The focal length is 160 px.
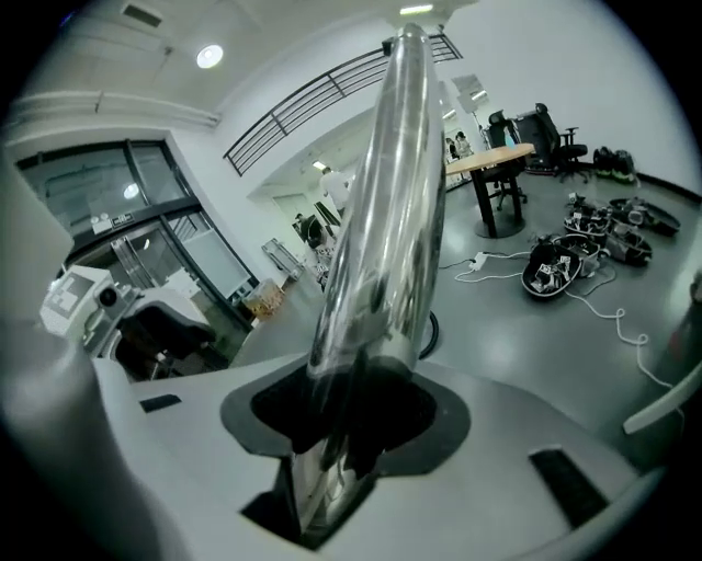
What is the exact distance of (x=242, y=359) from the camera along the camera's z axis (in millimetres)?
2014

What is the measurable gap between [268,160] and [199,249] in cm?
248.1

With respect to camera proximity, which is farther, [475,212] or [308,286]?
[308,286]

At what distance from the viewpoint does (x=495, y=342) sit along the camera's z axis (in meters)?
0.694

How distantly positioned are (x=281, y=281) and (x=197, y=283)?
5.806 ft

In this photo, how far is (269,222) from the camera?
4.072 metres

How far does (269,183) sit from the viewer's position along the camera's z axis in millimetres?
3797

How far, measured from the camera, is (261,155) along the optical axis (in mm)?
3146

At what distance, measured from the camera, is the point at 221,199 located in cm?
279.1

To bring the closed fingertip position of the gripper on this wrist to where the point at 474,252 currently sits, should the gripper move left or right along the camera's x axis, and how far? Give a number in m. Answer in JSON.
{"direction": "right", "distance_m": 1.226}

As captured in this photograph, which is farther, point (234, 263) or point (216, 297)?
point (234, 263)

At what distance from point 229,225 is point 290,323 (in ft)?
7.731

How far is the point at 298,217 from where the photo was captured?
5344mm

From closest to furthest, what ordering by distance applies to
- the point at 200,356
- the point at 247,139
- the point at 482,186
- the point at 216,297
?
the point at 482,186
the point at 200,356
the point at 216,297
the point at 247,139

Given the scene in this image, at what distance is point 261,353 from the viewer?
6.279ft

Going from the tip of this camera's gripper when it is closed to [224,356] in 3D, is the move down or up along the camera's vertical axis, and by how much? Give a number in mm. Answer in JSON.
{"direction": "down", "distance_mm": 1235}

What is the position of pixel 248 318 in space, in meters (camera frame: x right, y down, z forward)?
(-1.861, 0.840, 2.844)

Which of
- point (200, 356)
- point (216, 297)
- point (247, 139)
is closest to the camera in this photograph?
point (200, 356)

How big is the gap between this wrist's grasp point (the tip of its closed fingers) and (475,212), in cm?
269.9

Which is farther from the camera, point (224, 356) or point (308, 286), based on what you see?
point (308, 286)

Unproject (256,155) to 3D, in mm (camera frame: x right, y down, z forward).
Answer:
(-2176, -2885, 3212)

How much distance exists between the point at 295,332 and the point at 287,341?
14.1 cm

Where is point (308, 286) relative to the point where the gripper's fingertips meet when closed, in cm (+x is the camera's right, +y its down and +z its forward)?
(-68.9, 17.4, 291.8)

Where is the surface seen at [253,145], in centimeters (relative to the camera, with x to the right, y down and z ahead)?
(-222.1, -311.2, 309.0)

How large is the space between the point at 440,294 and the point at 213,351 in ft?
9.911

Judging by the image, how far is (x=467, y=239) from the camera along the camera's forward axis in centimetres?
155.8

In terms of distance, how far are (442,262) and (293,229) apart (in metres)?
4.664
